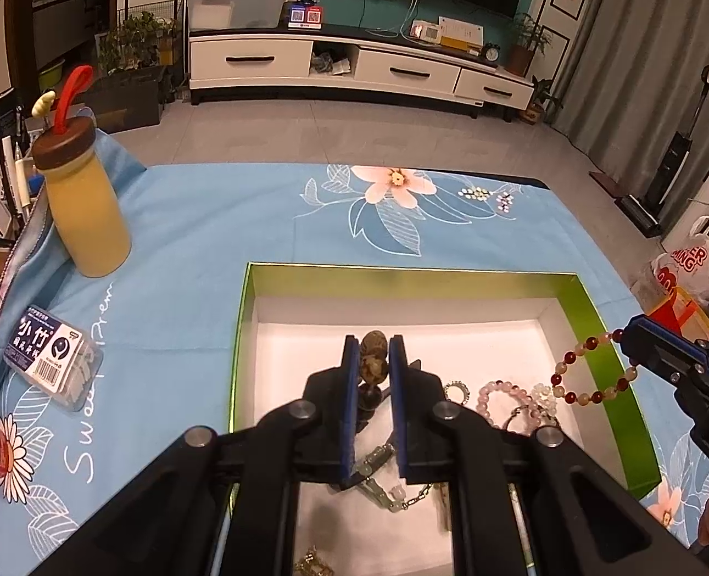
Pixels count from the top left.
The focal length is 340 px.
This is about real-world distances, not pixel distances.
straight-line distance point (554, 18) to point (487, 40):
0.626 metres
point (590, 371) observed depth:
0.232 metres
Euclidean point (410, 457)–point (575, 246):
0.469 metres
